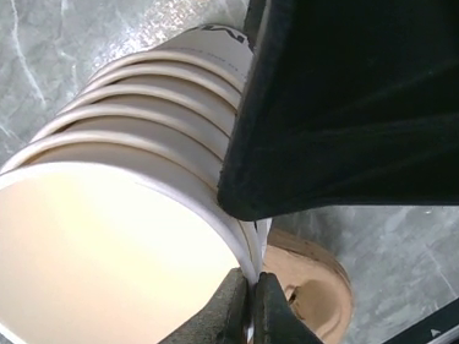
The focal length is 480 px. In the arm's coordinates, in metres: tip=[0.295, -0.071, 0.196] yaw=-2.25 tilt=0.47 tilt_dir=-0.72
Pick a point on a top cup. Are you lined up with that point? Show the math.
Top cup: at (118, 246)
Going straight down, the gripper lands at: (263, 139)
Offset right in the image ~ -0.053 m
Offset up in the image ~ -0.004 m
Image right, in the arm's axes = (cos(yaw), sin(yaw)) = (cos(-2.25), sin(-2.25)) = (-0.628, -0.778)
Image up, in the arm's axes = (-sin(yaw), cos(yaw)) = (0.778, -0.628)
Move = offset right * image right + offset up * image up = -0.053 * (-0.628, -0.778) + (-0.004) * (0.778, -0.628) = (0.030, 0.044) m
Target = tip + move = (0.295, -0.071) + (0.030, 0.044) = (0.325, -0.027) m
Distance to move = sqrt(0.030**2 + 0.044**2) = 0.053 m
Lined up (within 0.02 m)? 0.053 >= 0.02, so no
